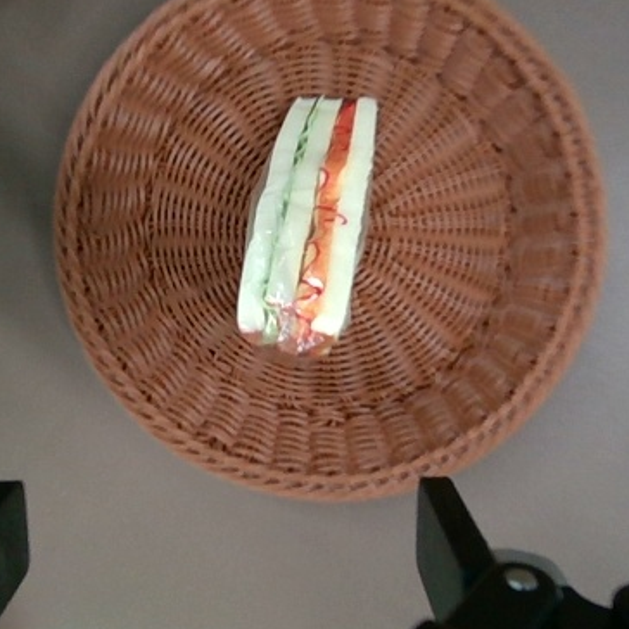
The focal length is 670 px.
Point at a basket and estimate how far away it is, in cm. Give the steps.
Location: (479, 279)
Endpoints: (55, 245), (603, 208)
Size in the image = √((603 − 55)² + (245 − 208)²) = 549 px
Actual size ≈ 29.2 cm
Depth = focal length × actual size ÷ size in the image = 670 × 29.2 ÷ 549 = 35.6 cm
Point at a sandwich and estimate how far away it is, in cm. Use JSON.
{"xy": [308, 225], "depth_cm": 31.5}
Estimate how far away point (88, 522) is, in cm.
44.5
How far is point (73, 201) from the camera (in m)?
0.36
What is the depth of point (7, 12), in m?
0.41
